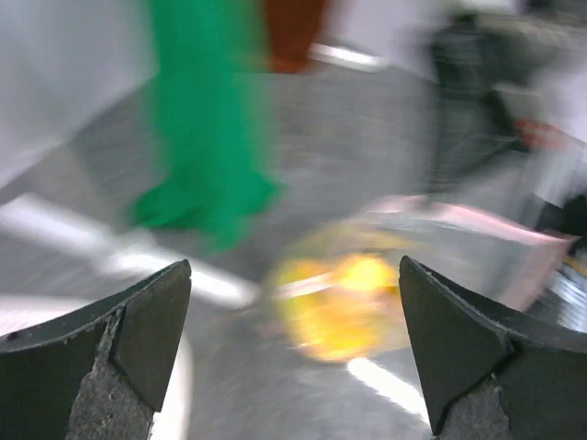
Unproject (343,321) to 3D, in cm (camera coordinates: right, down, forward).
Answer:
(5.7, 11.6, 41.2)

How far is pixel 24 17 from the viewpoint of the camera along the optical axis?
47.1 centimetres

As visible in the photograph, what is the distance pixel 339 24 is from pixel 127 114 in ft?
1.692

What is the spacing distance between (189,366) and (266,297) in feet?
0.435

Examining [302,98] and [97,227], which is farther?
[302,98]

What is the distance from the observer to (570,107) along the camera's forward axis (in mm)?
691

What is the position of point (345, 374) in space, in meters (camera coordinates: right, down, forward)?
(0.069, 0.205, 0.475)

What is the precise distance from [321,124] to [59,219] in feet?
1.494

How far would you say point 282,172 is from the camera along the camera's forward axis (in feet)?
2.016

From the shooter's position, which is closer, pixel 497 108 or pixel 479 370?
pixel 479 370

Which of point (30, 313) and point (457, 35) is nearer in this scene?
point (457, 35)

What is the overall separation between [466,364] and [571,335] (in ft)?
0.080

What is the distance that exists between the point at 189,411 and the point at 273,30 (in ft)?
2.074

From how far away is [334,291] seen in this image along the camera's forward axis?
41.3cm

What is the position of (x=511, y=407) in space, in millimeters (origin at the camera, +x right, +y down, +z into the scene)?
(43, 37, 70)

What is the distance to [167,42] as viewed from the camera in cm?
25.6

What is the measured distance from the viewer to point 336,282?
41.1 centimetres

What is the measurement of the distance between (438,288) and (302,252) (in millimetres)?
444

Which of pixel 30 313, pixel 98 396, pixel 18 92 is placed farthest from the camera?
pixel 18 92

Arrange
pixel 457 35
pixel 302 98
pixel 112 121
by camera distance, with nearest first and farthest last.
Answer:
pixel 457 35
pixel 112 121
pixel 302 98

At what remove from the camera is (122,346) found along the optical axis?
9.0cm

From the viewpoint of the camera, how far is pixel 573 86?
660mm

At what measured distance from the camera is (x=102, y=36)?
579mm
